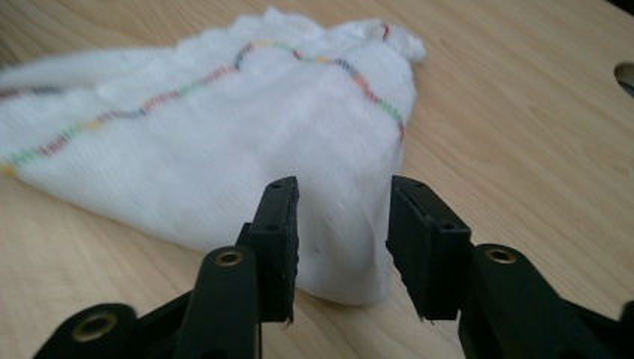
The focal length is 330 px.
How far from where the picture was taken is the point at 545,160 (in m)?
0.190

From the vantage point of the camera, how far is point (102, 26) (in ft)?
0.633

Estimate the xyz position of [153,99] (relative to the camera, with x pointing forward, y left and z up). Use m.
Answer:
(0.165, 0.083, 0.041)

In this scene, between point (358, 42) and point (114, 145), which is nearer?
point (114, 145)

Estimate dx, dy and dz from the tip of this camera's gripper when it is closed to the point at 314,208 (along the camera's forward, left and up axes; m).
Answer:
(0.001, 0.009, -0.004)

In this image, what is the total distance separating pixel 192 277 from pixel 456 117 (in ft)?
0.556

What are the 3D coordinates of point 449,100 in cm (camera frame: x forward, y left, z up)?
(20.3, -8.3, 4.9)

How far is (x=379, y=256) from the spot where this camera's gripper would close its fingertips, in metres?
0.027

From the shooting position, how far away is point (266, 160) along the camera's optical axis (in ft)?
0.421

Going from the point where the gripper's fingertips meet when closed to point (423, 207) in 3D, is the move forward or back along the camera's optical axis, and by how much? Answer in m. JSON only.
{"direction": "back", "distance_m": 0.033}

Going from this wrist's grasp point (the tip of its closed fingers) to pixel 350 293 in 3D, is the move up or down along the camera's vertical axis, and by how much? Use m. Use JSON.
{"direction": "down", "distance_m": 0.039}

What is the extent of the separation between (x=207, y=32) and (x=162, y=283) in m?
0.147

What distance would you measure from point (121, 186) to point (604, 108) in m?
0.295

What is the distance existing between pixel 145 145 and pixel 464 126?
0.173 meters

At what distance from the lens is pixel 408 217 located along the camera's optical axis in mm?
83

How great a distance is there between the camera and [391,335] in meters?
0.132

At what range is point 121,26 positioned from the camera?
0.641ft

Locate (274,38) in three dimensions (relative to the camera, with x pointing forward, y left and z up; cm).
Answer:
(19.9, 2.6, 8.6)

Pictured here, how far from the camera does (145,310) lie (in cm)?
12.5

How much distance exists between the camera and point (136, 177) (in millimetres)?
137

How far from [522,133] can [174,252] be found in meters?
0.205

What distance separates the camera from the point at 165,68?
0.178 metres

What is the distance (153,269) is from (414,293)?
105 millimetres

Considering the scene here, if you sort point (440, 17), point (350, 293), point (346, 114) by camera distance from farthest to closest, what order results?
point (440, 17) > point (346, 114) > point (350, 293)

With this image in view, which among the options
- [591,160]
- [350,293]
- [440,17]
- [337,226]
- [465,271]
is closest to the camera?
[465,271]

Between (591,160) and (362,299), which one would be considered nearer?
(362,299)
